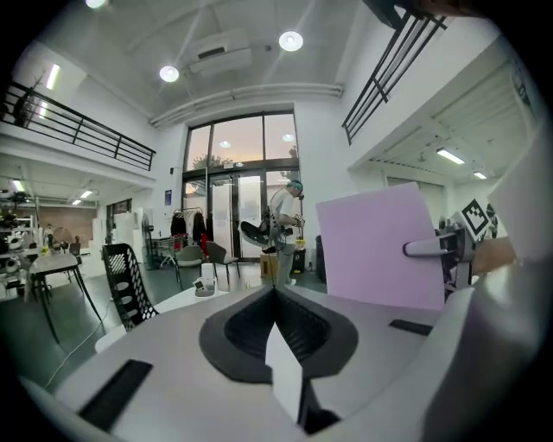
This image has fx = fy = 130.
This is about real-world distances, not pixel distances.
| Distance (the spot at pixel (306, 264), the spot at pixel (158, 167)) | 17 feet |
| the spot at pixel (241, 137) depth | 11 feet |
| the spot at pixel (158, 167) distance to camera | 11 feet |
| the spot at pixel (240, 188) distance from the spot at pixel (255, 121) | 7 feet |
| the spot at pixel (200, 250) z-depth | 7 feet |
